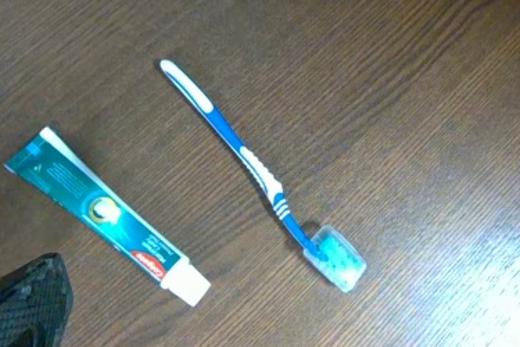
how far is the toothbrush away from the gripper tips
a. 6 centimeters b. 3 centimeters c. 19 centimeters d. 11 centimeters
Answer: c. 19 centimeters
how far is the toothpaste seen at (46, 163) away from the gripper tips
a. 48 centimeters b. 99 centimeters c. 11 centimeters d. 23 centimeters
Answer: d. 23 centimeters
